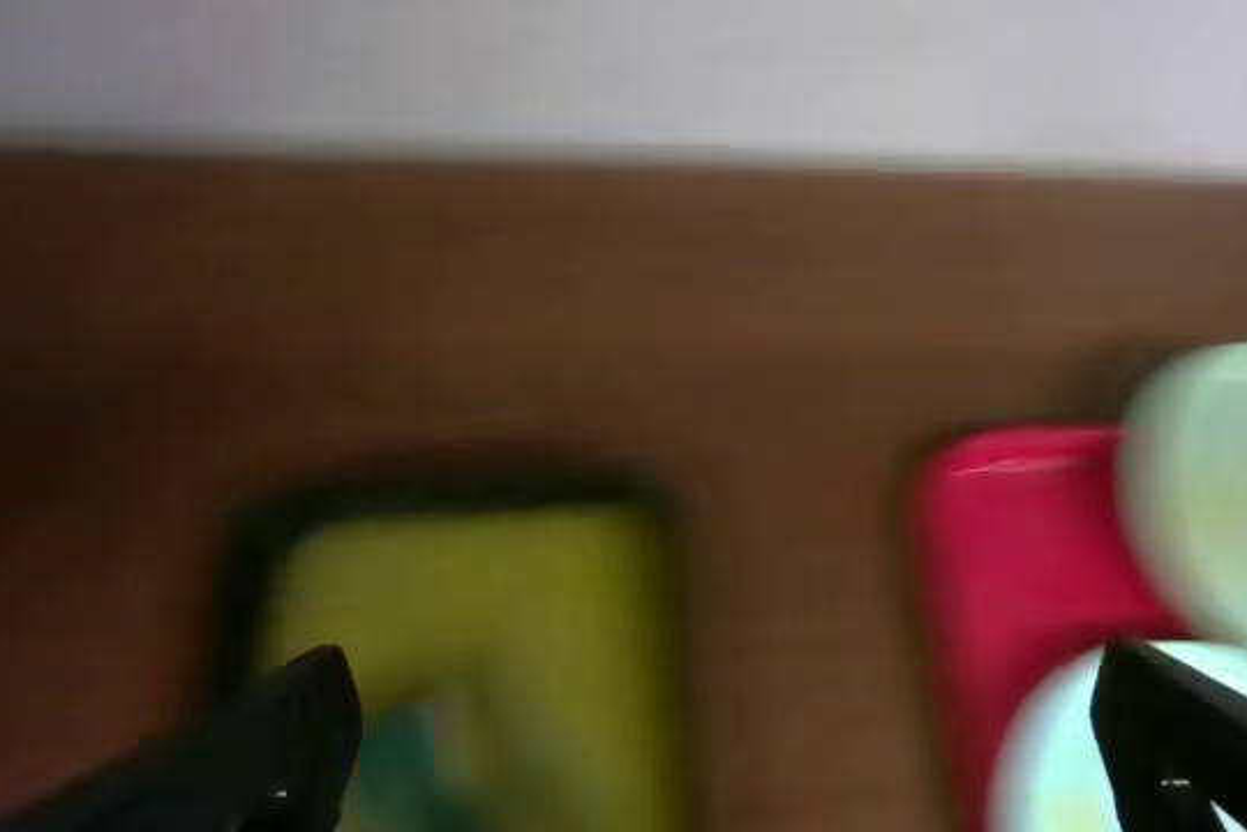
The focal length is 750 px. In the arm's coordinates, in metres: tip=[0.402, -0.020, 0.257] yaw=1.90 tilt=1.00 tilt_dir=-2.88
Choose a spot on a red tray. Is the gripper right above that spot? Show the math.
Red tray: pixel (1040, 590)
Going straight down, the gripper lands at: (661, 811)
Offset right in the image ≈ 0.189 m
Offset up in the image ≈ 0.104 m
Image right, in the arm's axes = (cos(yaw), sin(yaw)) = (cos(1.90), sin(1.90)) = (-0.323, 0.946)
Image up, in the arm's axes = (-sin(yaw), cos(yaw)) = (-0.946, -0.323)
Move = offset right × image right + offset up × image up = 0.189 × (-0.323, 0.946) + 0.104 × (-0.946, -0.323) = (-0.159, 0.145) m
New position = tip + move = (0.402, -0.020) + (-0.159, 0.145) = (0.243, 0.125) m
Distance to move = √((-0.159)² + 0.145²) = 0.215 m
Lined up (within 0.02 m)? 0.215 ≥ 0.02, so no
